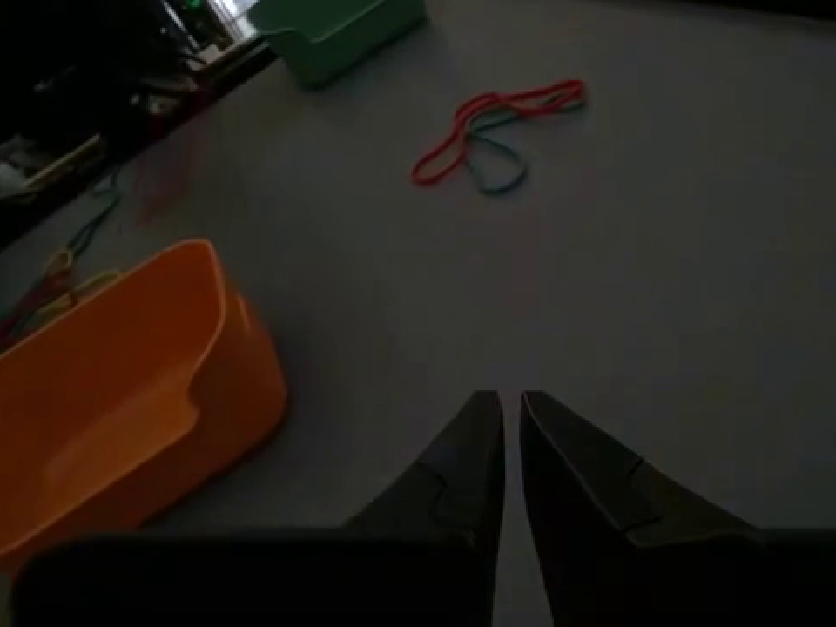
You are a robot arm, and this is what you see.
The approach depth from the fingertips to the orange basket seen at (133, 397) is about seventeen centimetres.
